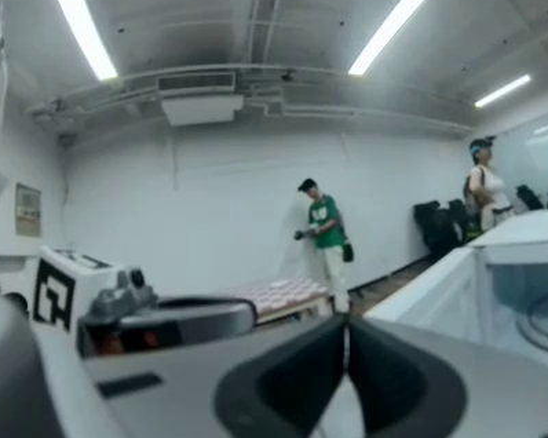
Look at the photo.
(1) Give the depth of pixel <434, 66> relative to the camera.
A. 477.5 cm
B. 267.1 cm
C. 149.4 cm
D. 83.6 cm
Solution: B
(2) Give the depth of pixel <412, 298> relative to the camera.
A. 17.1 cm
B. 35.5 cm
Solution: A
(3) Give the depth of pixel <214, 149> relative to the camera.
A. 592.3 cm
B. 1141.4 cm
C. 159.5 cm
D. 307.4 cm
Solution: D
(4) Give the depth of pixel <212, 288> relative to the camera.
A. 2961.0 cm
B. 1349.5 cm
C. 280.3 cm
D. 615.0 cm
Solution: C
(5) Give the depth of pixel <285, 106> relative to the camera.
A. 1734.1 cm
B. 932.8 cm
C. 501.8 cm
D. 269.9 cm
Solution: D
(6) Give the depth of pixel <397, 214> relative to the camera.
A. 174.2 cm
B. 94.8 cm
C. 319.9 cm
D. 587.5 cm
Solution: C
